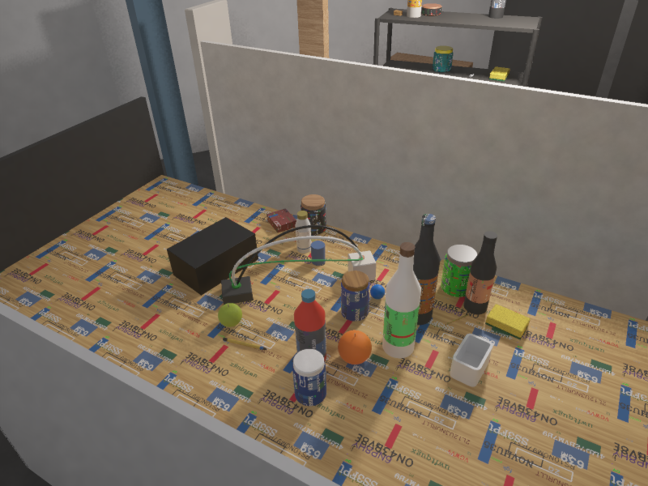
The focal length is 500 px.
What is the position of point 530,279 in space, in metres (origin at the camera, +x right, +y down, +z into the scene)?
(0.732, 0.130, 1.766)

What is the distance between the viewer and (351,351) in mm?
1120

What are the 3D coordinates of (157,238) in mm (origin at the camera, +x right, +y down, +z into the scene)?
(-530, -14, 1589)

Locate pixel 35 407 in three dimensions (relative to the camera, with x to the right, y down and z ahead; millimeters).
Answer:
(-712, 404, 1231)

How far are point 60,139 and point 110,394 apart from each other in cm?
95.5

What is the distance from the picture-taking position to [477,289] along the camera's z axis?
123.7 cm

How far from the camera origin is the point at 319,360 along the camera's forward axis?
1031 mm

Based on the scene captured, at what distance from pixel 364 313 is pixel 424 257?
0.23m

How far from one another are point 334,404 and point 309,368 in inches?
4.87

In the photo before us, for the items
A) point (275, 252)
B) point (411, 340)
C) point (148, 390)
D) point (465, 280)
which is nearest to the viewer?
point (148, 390)

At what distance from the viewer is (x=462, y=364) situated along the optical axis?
108.5cm

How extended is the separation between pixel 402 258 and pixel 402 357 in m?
0.28

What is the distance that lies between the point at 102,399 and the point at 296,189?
1.31 meters

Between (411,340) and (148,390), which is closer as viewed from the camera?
(148,390)

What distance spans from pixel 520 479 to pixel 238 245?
0.88 meters

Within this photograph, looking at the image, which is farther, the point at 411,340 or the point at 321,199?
the point at 321,199

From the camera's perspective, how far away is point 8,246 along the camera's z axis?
147.1 centimetres

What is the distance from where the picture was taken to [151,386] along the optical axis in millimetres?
817

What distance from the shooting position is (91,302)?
135.6 cm

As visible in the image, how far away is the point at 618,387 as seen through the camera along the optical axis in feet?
3.59

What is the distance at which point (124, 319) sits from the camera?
1300 millimetres

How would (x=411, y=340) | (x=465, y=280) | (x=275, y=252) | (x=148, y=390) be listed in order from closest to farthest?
(x=148, y=390) < (x=411, y=340) < (x=465, y=280) < (x=275, y=252)

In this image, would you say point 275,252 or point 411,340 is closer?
point 411,340
